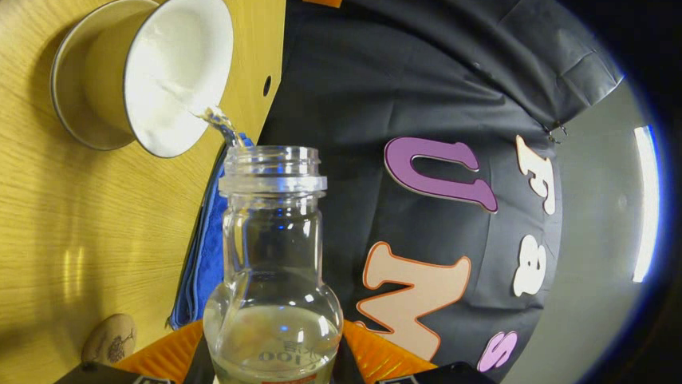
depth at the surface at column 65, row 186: 3.1 in
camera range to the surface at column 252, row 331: 3.2 in
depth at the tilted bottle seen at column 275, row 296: 3.5 in
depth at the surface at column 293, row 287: 3.6 in
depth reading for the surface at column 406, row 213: 25.8 in
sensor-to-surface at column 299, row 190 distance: 3.5 in
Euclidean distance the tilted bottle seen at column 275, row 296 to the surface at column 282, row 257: 0.7 in
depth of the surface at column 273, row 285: 3.5 in
